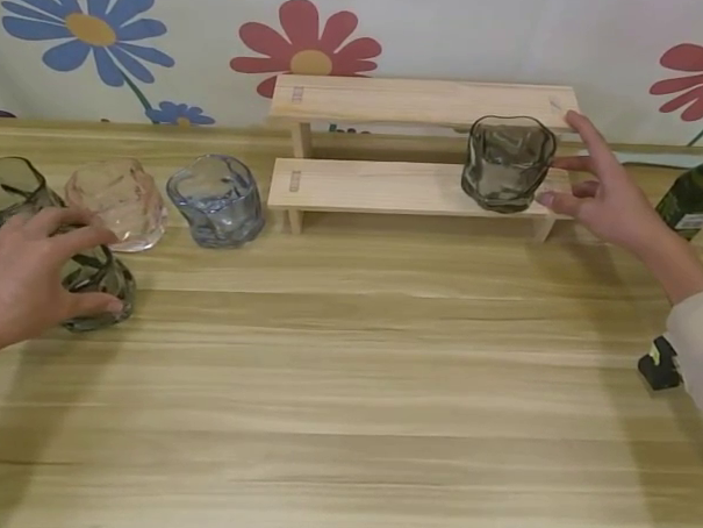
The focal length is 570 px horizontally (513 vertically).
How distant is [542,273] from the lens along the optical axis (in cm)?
55.4

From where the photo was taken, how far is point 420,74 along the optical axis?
58.5 cm

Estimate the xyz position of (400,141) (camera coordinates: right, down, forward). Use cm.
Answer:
(5.7, -15.9, 65.7)

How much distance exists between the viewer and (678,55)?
52.8cm

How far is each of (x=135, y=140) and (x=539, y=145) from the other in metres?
0.464

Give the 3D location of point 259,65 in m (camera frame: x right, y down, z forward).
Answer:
(-0.093, -0.223, 0.572)

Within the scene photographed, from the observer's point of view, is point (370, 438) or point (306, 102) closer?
point (370, 438)

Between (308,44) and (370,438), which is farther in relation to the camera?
(308,44)

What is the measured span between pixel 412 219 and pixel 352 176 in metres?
0.080

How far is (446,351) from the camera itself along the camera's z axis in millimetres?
501

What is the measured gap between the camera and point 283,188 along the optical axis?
21.73 inches

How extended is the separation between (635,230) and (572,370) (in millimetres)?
145

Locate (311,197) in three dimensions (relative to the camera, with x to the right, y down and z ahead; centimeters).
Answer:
(-3.8, -7.2, 55.0)

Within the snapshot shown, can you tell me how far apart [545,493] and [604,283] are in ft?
0.747

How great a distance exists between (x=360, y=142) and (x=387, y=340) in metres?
0.278

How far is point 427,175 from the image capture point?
0.557 metres

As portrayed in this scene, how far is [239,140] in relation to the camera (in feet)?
2.204

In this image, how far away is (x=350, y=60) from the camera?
0.565 meters

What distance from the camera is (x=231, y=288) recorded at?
549mm

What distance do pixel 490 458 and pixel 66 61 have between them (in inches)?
23.23
